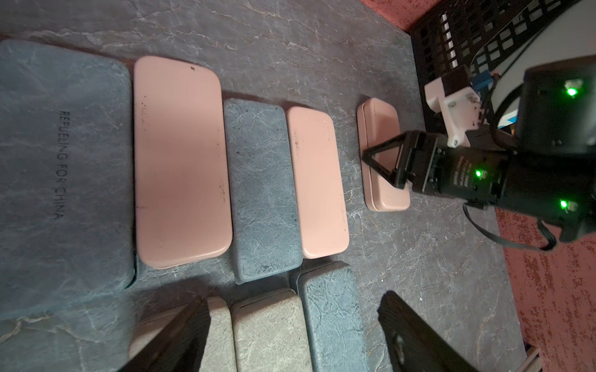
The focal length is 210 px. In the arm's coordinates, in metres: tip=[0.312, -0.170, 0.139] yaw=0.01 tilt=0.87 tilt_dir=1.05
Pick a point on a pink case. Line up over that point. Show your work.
Pink case: at (181, 161)
Going straight down, the gripper lands at: (236, 275)
Offset right in the image ≈ -0.051 m
Offset up in the image ≈ 0.086 m
Image right, in the arm's axes = (cos(yaw), sin(yaw)) = (cos(0.01), sin(0.01)) = (1.000, 0.010)
Image up, in the arm's axes = (-sin(yaw), cos(yaw)) = (-0.010, 1.000)
Move = offset right × image right + offset up × image up = -0.051 × (1.000, 0.010) + 0.086 × (-0.010, 1.000) = (-0.052, 0.085) m
Goal = tip + move = (0.312, -0.170) + (-0.052, 0.085) = (0.260, -0.085) m
Length of the move = √((-0.052)² + 0.085²) = 0.100 m
Lined up to begin with (within 0.02 m)? 0.100 ≥ 0.02, so no
